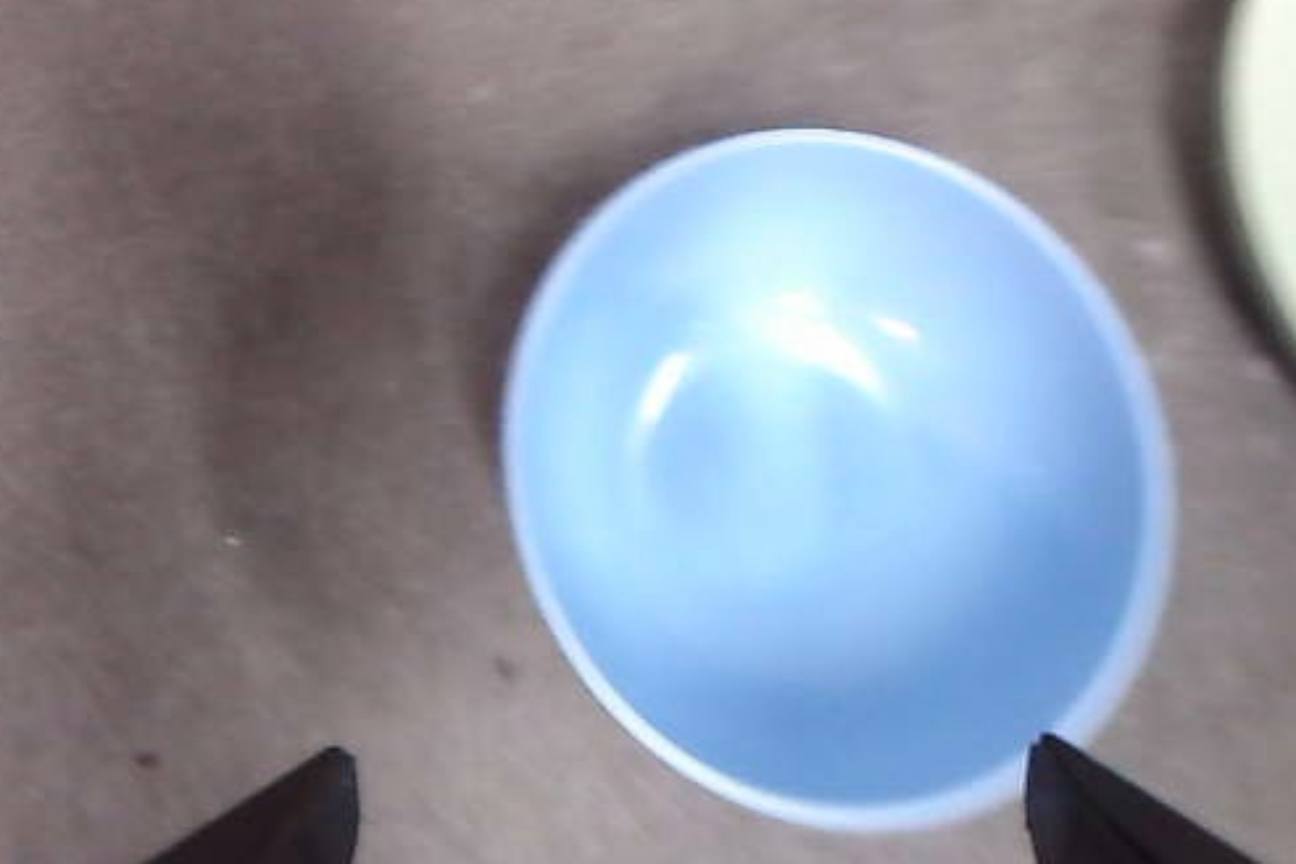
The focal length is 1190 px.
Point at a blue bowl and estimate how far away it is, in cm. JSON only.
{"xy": [838, 449], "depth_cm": 28.0}
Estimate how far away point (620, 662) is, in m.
0.231
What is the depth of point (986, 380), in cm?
27.4
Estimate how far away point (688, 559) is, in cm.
26.8
